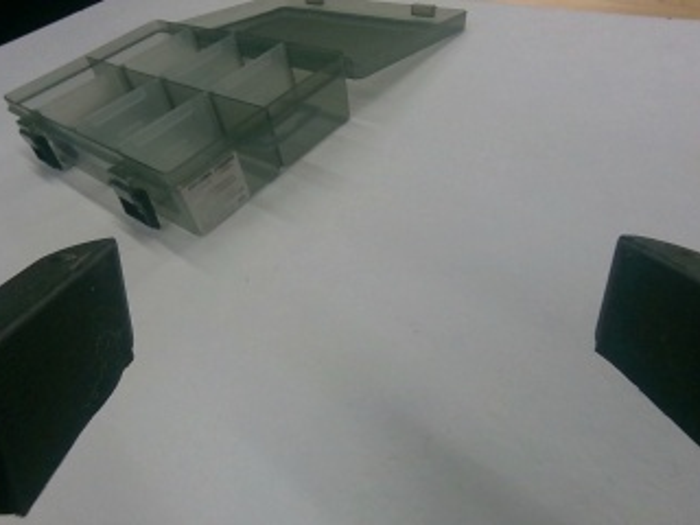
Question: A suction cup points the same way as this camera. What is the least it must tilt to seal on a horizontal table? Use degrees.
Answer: 44

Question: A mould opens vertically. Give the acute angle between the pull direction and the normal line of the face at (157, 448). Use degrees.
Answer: 0

